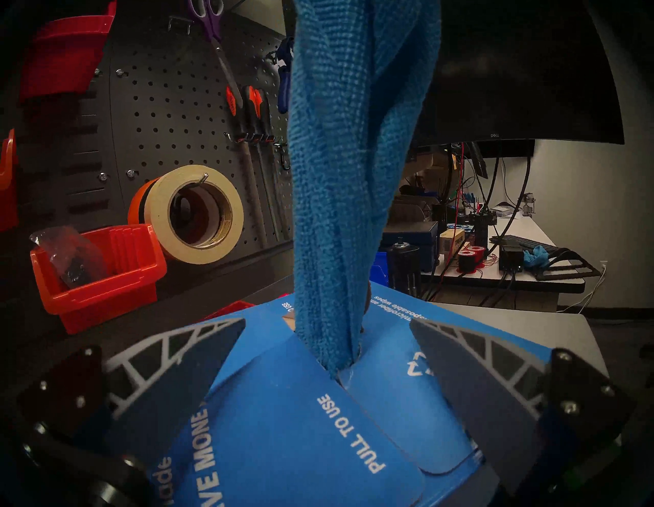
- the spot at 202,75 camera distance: 14.9in
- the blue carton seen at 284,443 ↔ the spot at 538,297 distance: 34.3in
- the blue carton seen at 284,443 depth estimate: 3.2in
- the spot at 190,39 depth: 13.7in
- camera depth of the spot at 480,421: 2.5in
